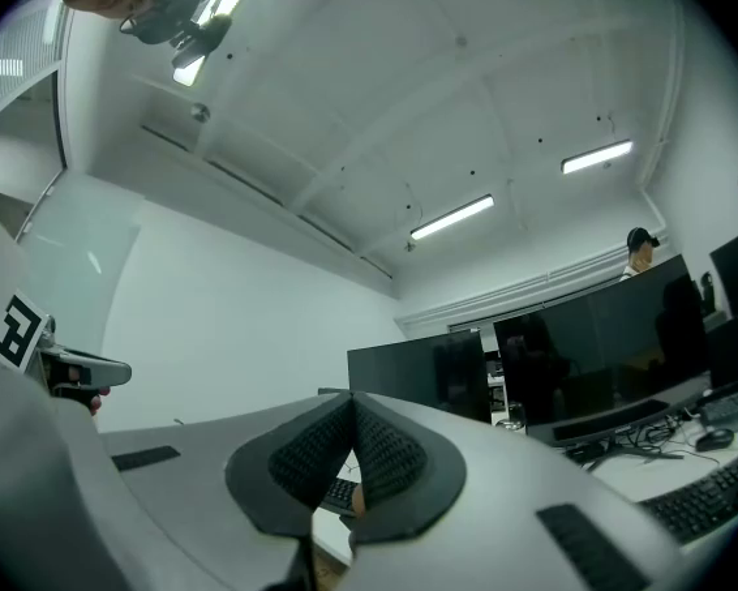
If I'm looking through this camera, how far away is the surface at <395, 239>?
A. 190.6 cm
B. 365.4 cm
B. 365.4 cm
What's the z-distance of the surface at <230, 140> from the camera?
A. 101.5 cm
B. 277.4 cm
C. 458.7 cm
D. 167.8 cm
D. 167.8 cm
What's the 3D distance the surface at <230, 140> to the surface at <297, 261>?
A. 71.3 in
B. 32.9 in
A. 71.3 in
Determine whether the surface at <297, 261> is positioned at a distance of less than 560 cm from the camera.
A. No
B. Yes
B. Yes
